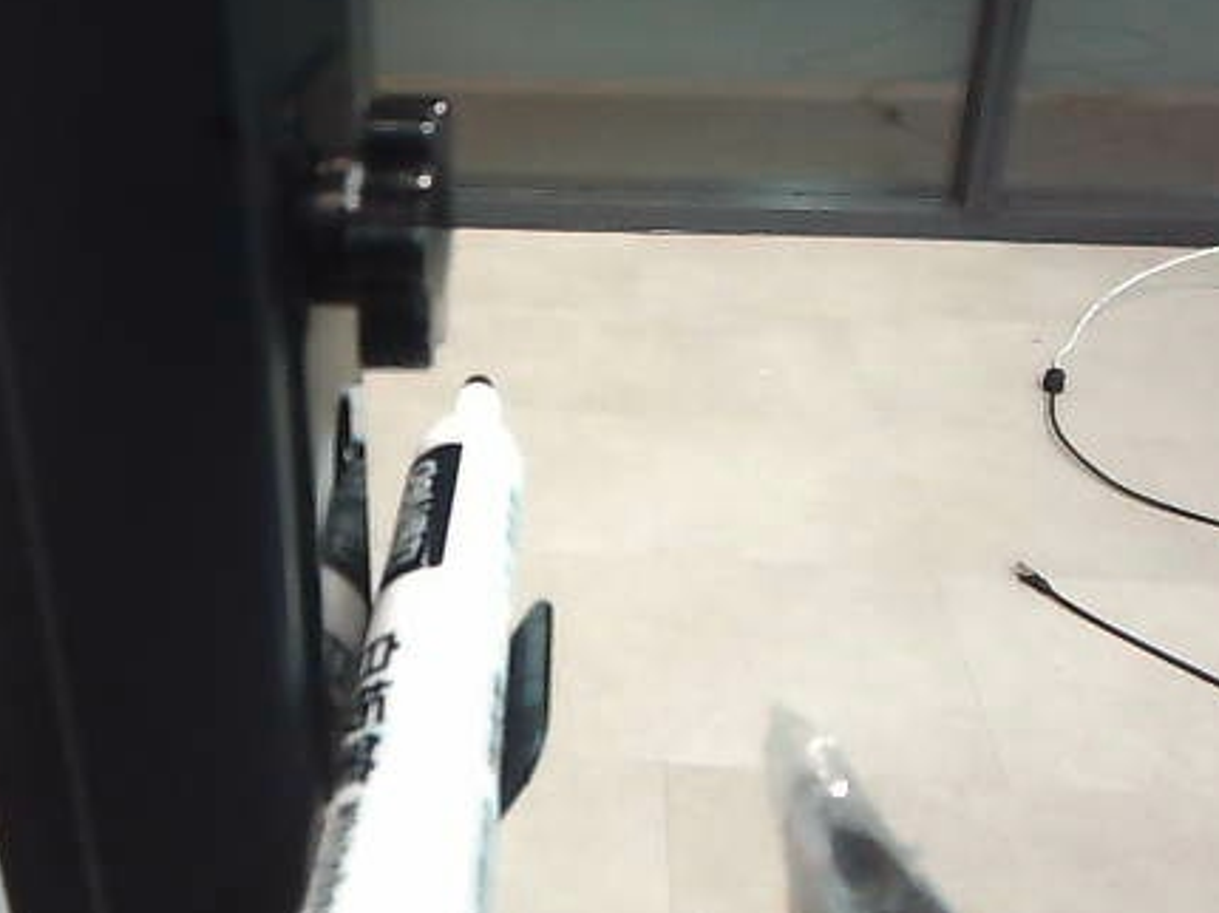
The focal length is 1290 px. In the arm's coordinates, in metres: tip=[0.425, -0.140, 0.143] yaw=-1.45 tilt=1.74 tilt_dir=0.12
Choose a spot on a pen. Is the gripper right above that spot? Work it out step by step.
Pen: at (415, 707)
Going straight down, the gripper lands at: (342, 890)
Gap right in the picture ~ 0.005 m
Gap up in the picture ~ 0.021 m
Picture right, in the arm's axes = (cos(yaw), sin(yaw)) = (cos(-1.45), sin(-1.45)) = (0.121, -0.993)
Picture up, in the arm's axes = (-sin(yaw), cos(yaw)) = (0.993, 0.121)
Move = gap right * picture right + gap up * picture up = 0.005 * (0.121, -0.993) + 0.021 * (0.993, 0.121) = (0.021, -0.002) m
New position = tip + move = (0.425, -0.140) + (0.021, -0.002) = (0.446, -0.142) m
Length of the move = sqrt(0.021**2 + (-0.002)**2) = 0.021 m
Lined up (within 0.02 m)? 0.021 >= 0.02, so no
